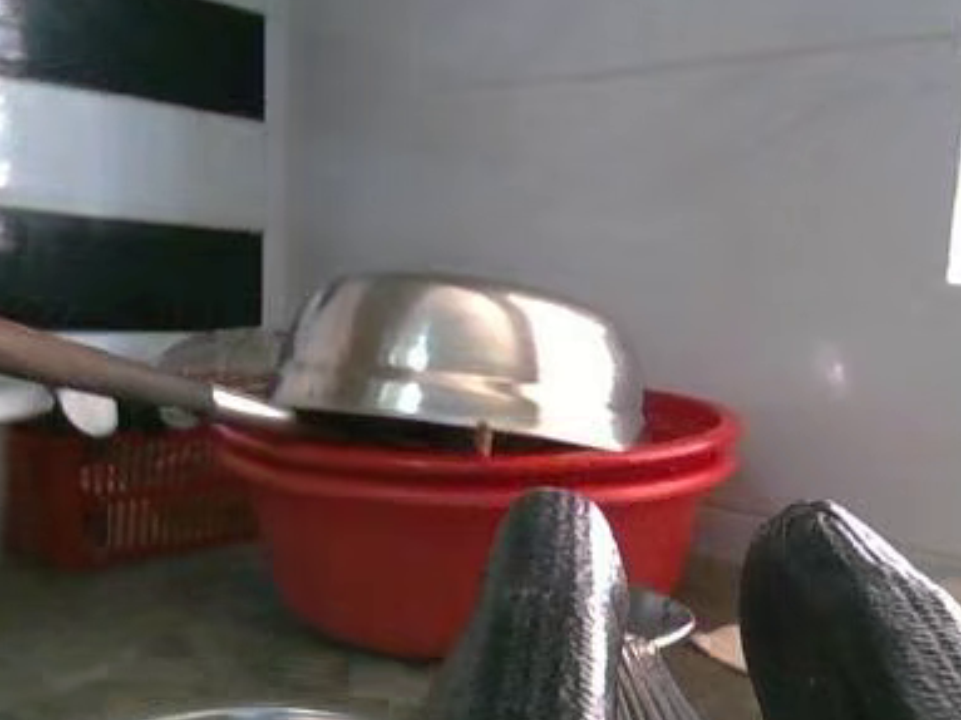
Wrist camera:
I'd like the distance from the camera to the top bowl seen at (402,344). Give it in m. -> 0.493 metres.
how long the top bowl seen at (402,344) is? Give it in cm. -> 17.7 centimetres.
